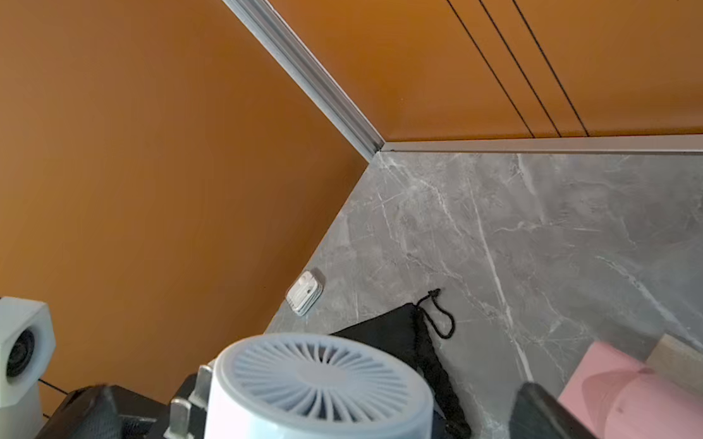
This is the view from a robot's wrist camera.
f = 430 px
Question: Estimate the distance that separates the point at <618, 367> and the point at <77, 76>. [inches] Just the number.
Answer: 27.7

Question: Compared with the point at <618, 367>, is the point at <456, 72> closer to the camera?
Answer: no

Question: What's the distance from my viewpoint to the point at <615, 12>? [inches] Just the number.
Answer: 16.2

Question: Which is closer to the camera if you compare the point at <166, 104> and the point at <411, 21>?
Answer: point at <411, 21>

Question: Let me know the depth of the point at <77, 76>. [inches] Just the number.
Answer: 22.6

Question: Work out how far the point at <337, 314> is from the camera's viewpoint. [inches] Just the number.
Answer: 25.5

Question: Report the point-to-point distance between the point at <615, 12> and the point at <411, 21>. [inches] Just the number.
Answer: 9.2

